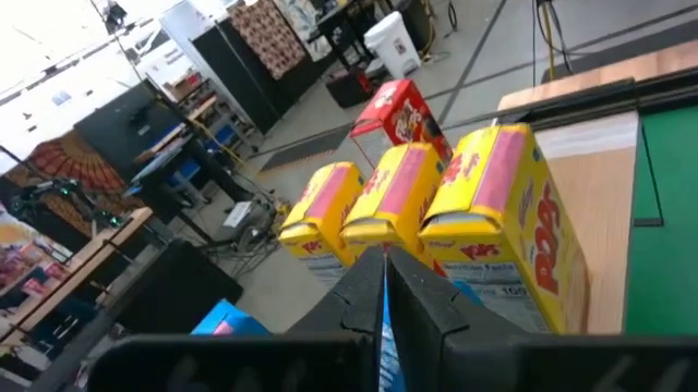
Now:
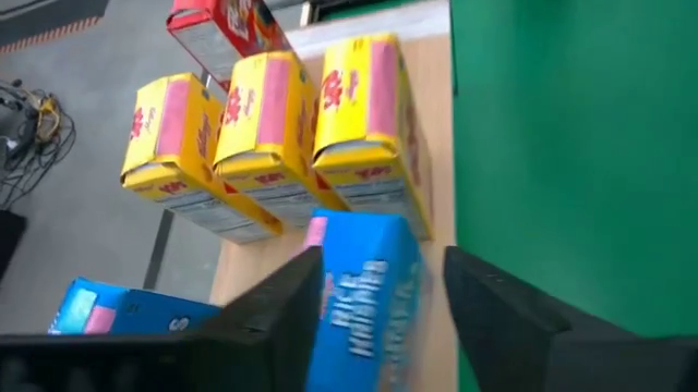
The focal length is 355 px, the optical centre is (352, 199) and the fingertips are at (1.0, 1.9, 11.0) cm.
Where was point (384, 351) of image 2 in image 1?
out of view
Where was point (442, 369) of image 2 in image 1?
out of view
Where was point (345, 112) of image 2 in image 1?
[457, 187]
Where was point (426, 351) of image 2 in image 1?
out of view
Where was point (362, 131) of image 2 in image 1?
[468, 203]
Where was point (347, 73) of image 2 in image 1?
[469, 155]
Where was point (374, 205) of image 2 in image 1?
[488, 297]
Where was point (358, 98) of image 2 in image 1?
[473, 175]
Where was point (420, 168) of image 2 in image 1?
[559, 273]
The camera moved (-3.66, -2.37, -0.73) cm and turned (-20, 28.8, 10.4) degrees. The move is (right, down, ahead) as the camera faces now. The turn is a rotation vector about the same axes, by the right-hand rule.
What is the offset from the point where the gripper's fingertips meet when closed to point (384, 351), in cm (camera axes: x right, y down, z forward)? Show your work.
Match in image 1: out of view, so can't triangulate
Depth: about 12.6 cm
Right of the camera = (x - centre x) * depth / focal length = (384 - 352) * 12.6 / 355 = 1.1 cm
Down from the camera = (y - centre y) * depth / focal length = (351 - 199) * 12.6 / 355 = 5.4 cm
Offset = (right, down, depth) - fingertips = (1.1, 5.4, 12.6) - (1.0, 1.9, 11.0) = (0.1, 3.5, 1.6) cm
Is that point where the fingertips would close? no
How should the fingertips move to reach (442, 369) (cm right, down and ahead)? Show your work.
Match in image 1: out of view, so can't triangulate
Depth: about 22.2 cm
Right of the camera: about 5.7 cm
Down from the camera: about 10.8 cm
Offset = (right, down, depth) - fingertips = (5.7, 10.8, 22.2) - (1.0, 1.9, 11.0) = (4.7, 8.9, 11.2) cm
Is that point where the fingertips would close? no
